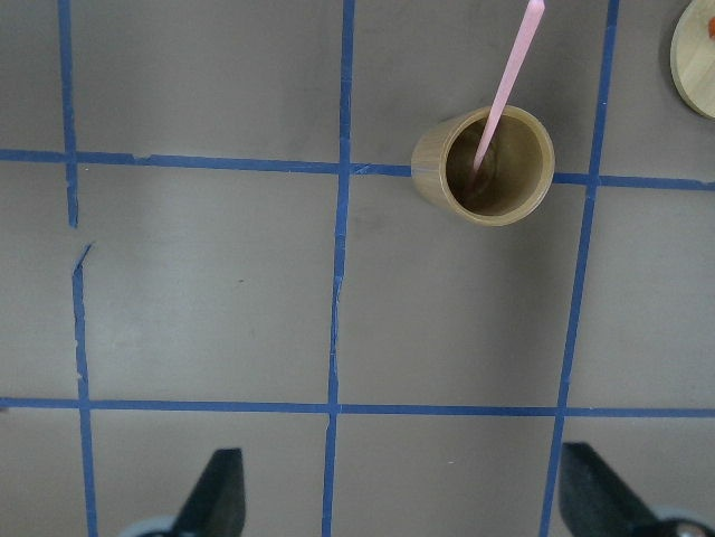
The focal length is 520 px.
Are the camera and pixel <306, 510> separated by more than 130 centimetres?
1: Yes 2: No

2

Give the 3D distance separating pixel <192, 180> and pixel <444, 150>.
1: 23.9 centimetres 2: 12.5 centimetres

1

i need the depth for pixel <444, 150>
1: 23.2 centimetres 2: 36.2 centimetres

2

From where the camera is, is pixel <192, 180> the more distant one compared to pixel <499, 462>?
1: Yes 2: No

2

How much is the distance from pixel <2, 246> to pixel <499, 462>?
1: 84.2 centimetres 2: 33.7 centimetres 3: 21.4 centimetres 4: 53.3 centimetres

4

Would you say pixel <2, 246> sits under 110 centimetres away from the camera?
1: No 2: Yes

2

Depth of pixel <130, 320> from the viewer?
1: 49.8 centimetres 2: 8.7 centimetres 3: 15.5 centimetres 4: 27.8 centimetres

1

How far from pixel <303, 168> is pixel <130, 320>?
1: 22.1 centimetres 2: 40.4 centimetres

1

